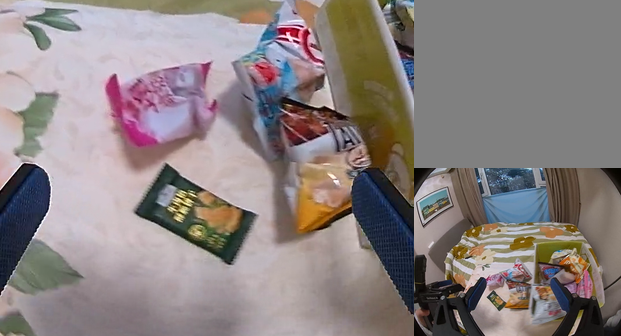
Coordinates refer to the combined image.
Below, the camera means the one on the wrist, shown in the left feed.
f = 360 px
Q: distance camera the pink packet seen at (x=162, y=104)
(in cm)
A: 30
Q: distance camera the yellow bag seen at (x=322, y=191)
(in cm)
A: 30
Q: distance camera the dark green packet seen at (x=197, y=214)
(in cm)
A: 32
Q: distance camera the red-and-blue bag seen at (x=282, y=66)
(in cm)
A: 30
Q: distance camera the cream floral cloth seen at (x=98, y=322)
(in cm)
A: 28
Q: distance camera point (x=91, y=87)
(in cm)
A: 33
